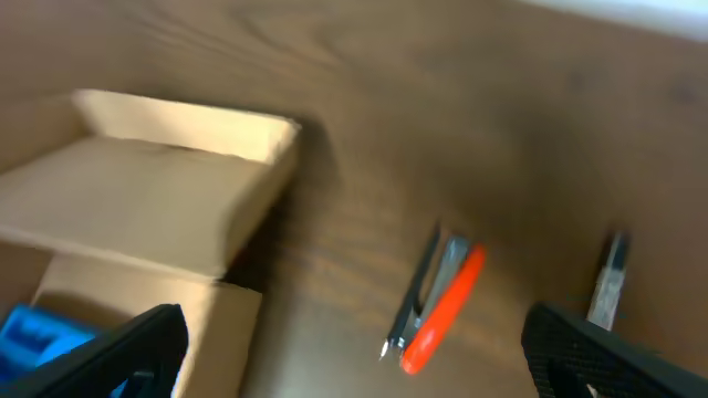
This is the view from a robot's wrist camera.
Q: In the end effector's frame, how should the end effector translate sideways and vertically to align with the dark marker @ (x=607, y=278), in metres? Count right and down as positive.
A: [0.189, 0.092]
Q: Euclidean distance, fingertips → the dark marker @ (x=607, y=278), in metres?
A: 0.254
